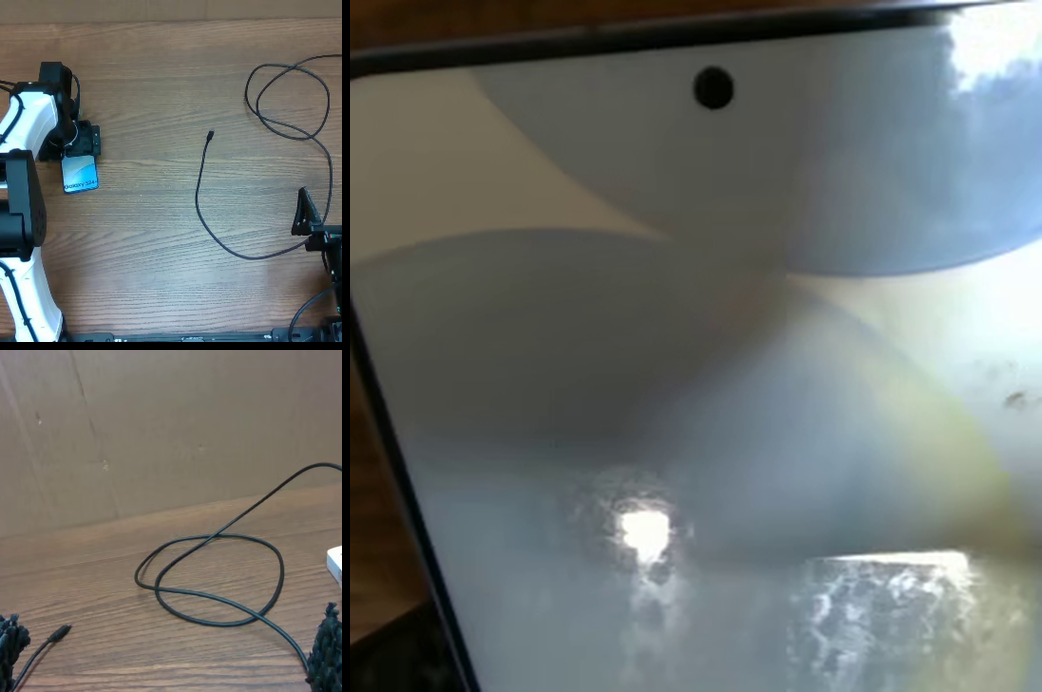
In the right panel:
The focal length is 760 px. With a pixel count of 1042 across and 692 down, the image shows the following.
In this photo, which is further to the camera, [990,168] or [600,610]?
[600,610]

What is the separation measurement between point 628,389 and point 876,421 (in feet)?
0.084

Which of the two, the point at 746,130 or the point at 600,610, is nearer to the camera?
the point at 746,130

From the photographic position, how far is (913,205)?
0.068m

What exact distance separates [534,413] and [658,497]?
0.052 feet

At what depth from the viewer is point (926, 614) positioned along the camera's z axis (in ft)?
0.277

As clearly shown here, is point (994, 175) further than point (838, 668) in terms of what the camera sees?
No

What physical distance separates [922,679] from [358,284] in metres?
0.077

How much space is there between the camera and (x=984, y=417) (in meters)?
0.075

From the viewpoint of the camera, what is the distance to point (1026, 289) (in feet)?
0.230

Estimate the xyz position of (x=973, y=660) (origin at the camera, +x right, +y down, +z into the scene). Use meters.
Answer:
(0.033, 0.038, 0.086)

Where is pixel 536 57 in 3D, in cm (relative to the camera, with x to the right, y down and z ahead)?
(-1.4, -2.6, 7.0)

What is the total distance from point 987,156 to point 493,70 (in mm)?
45

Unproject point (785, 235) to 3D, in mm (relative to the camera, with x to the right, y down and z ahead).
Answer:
(9, -10, 71)

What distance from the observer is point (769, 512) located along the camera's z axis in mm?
82

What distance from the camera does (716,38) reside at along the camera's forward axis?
0.218 ft

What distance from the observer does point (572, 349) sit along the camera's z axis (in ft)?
0.256

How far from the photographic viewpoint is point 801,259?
0.234ft

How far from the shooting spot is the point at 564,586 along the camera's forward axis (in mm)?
89

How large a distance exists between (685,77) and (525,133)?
0.016 m
